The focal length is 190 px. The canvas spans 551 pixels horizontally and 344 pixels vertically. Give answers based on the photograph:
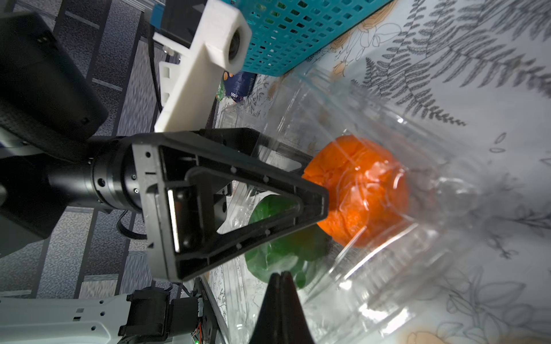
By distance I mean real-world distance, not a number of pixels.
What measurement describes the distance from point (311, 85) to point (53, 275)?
0.792 metres

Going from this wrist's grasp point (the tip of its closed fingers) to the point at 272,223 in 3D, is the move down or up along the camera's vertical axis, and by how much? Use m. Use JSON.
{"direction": "up", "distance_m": 0.027}

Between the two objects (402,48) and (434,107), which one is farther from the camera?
(402,48)

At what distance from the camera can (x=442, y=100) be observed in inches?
4.50

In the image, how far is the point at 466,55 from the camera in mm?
109

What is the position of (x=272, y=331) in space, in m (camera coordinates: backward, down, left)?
(-0.062, 0.048, 0.002)

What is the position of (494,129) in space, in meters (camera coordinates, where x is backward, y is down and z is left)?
(-0.094, -0.020, -0.106)

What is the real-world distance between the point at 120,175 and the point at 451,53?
0.220 m

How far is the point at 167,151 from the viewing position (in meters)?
0.083

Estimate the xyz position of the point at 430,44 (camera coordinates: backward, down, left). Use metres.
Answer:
(-0.126, -0.079, -0.100)

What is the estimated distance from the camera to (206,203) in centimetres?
9.3

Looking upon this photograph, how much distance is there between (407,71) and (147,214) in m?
0.178

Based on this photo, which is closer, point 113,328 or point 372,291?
point 372,291

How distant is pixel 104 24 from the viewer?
1.854 feet

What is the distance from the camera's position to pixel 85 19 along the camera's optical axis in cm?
54.6

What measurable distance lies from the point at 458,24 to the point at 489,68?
0.118 ft

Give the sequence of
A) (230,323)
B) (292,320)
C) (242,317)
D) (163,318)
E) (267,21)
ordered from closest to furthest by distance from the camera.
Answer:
(292,320) → (267,21) → (242,317) → (230,323) → (163,318)

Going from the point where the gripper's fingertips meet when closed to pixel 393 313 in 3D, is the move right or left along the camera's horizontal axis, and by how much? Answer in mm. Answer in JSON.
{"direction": "right", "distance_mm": 69}

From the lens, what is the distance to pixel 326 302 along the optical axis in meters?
0.158

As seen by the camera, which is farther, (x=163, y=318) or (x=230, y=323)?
(x=163, y=318)

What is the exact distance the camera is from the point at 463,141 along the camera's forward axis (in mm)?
103

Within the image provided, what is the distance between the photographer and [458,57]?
11.2 centimetres

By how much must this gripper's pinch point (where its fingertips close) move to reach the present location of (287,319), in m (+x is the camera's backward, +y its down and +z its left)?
(0.029, -0.004, -0.003)

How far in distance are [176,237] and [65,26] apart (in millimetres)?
799

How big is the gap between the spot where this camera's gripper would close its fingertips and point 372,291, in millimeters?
74

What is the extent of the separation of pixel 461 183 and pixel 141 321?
0.469 meters

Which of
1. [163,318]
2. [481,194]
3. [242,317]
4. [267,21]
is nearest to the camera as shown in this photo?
[481,194]
